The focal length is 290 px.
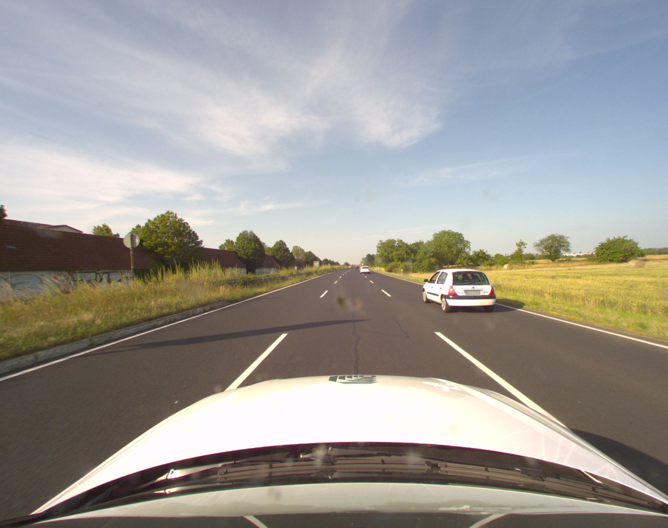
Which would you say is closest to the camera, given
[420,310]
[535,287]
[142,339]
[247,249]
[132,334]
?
[142,339]

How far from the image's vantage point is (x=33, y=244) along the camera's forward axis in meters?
28.0

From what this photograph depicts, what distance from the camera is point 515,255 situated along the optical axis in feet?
235

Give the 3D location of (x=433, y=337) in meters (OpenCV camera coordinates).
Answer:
(2.13, 1.54, 6.08)

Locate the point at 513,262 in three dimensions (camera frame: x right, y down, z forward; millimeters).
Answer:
(48875, -375, 76651)

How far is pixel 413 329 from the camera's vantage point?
6.88 m

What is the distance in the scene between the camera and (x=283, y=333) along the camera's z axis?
6817mm

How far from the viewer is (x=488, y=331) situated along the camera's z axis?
6470 millimetres

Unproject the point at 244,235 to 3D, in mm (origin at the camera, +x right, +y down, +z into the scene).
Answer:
(-22487, -7190, 74770)

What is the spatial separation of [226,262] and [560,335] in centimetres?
6387

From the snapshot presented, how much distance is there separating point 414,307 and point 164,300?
8.55 metres

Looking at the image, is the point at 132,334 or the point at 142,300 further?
the point at 142,300

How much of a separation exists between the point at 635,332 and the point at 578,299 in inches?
305

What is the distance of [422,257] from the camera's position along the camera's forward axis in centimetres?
6504

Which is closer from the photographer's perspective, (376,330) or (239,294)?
(376,330)

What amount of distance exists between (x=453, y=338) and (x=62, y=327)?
8.15 metres

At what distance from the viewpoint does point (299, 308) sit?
10945mm

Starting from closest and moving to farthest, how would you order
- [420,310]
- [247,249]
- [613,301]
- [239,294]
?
[420,310] → [613,301] → [239,294] → [247,249]

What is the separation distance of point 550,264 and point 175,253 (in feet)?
270

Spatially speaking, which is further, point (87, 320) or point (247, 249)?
point (247, 249)

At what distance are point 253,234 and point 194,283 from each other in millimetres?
63240

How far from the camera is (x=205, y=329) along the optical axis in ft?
24.6

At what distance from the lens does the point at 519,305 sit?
10.3m
